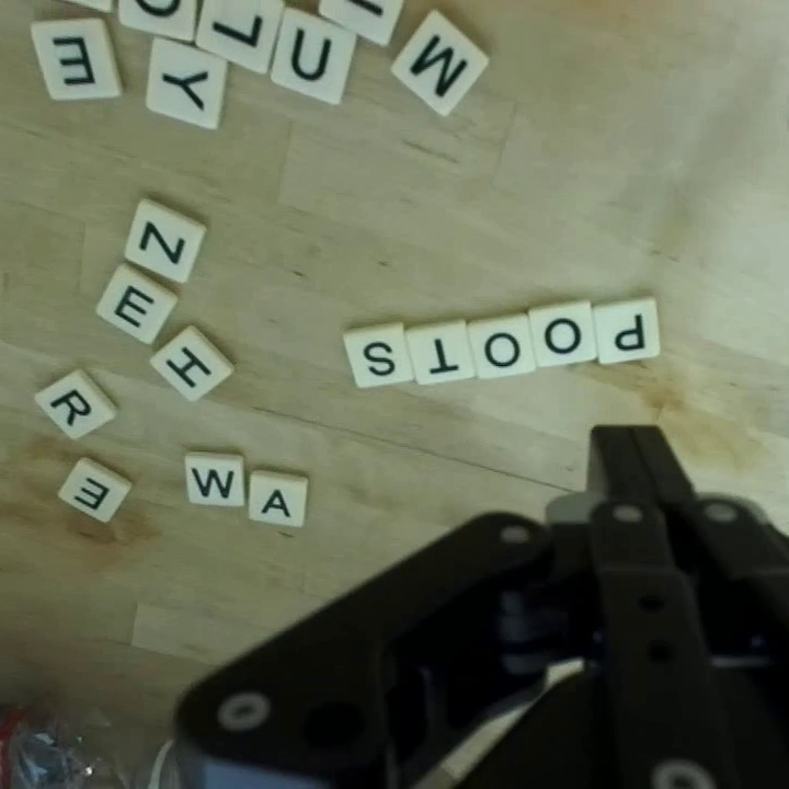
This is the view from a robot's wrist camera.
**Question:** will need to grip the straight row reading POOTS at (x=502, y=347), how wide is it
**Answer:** 0.018 metres

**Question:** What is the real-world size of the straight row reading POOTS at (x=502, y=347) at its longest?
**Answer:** 0.093 metres

